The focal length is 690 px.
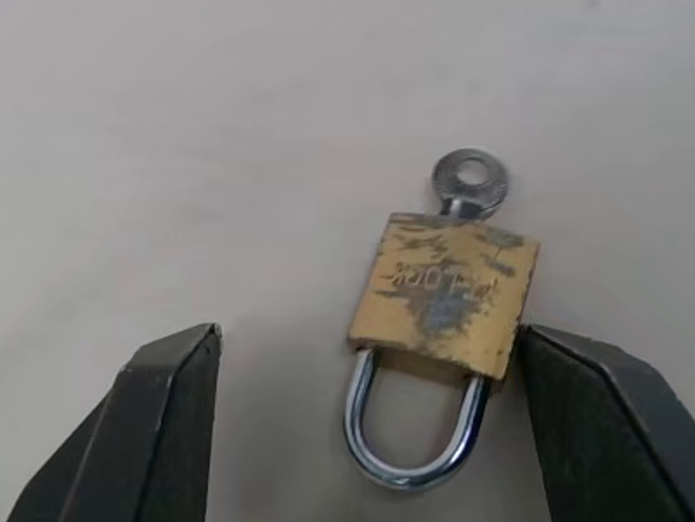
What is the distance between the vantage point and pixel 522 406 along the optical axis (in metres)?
0.103

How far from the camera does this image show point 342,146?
0.429ft

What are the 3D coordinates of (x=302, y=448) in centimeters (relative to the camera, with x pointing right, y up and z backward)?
(-0.7, -2.9, -10.4)

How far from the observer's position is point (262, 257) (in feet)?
0.398

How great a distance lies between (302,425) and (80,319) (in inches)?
1.78

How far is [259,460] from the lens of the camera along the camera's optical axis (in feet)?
0.340

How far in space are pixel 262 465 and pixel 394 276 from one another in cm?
3.6

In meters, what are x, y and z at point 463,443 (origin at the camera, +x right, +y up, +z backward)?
(0.017, -0.027, -0.099)

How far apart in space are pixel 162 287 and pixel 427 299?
47 mm

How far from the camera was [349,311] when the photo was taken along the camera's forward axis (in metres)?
0.114

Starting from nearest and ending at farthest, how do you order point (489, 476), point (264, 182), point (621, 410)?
point (621, 410), point (489, 476), point (264, 182)

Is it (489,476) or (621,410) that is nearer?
(621,410)

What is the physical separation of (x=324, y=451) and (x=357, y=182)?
0.163ft

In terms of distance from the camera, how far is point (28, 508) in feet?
0.200

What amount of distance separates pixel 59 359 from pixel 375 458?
2.28 inches

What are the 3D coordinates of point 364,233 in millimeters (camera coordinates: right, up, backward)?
(3, 5, -121)

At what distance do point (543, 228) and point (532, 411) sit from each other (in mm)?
33

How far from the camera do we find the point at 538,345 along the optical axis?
10.1 centimetres

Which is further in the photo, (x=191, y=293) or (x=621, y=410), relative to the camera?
(x=191, y=293)

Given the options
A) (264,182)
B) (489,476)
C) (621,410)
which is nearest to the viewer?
(621,410)

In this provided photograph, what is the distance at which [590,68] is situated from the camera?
0.439 ft

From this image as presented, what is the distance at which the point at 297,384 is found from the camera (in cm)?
10.9
